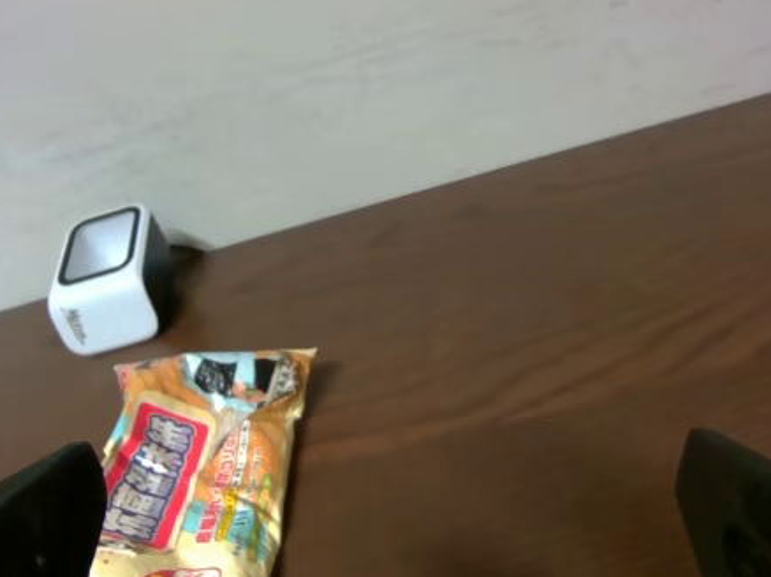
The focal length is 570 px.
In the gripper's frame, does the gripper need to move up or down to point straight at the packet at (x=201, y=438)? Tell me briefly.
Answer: The gripper should go down.
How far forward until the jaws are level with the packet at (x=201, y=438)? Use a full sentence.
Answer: The forward distance from the fingertips along the approach axis to the packet at (x=201, y=438) is 17.6cm.
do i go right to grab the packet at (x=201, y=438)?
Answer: No
